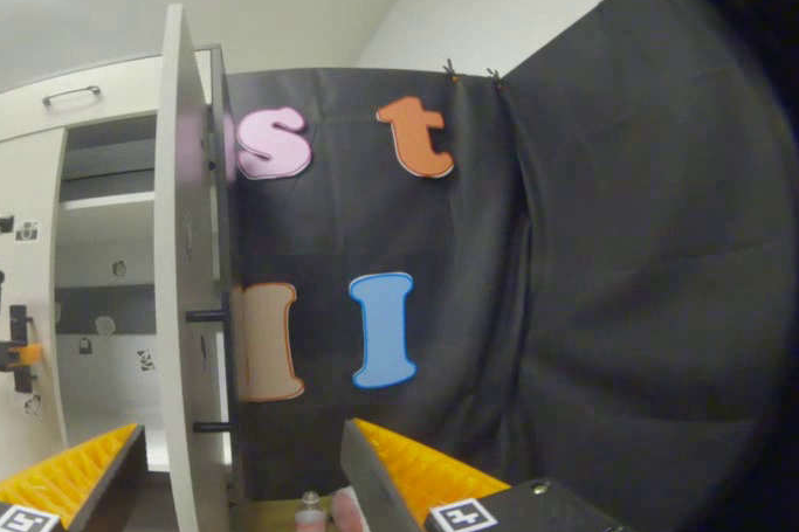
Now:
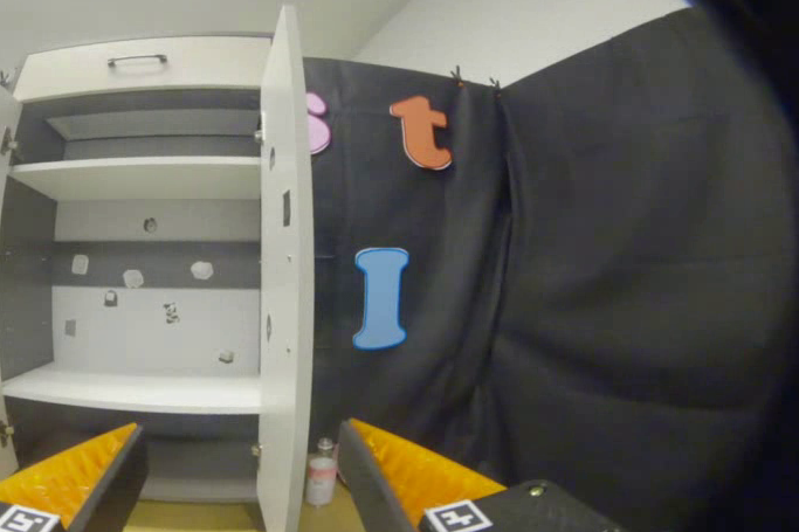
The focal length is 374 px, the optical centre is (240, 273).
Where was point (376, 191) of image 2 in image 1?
[368, 209]
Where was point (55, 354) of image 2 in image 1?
hidden
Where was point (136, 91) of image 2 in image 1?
[72, 128]
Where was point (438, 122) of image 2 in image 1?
[433, 123]
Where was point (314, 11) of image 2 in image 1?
[302, 24]
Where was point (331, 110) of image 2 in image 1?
[310, 123]
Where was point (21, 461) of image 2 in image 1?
out of view
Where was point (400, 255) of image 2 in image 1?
[403, 280]
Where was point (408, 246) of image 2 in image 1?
[412, 268]
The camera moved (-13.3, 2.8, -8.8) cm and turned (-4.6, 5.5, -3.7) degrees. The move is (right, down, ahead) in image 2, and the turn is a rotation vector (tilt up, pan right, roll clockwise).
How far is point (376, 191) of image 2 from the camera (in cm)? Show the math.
Match in image 1: (368, 209)
Lens distortion: too large to triangulate
Estimated depth ≈ 95.2 cm
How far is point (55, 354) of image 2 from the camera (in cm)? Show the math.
Match in image 1: hidden, so can't triangulate
Estimated depth ≈ 83.7 cm
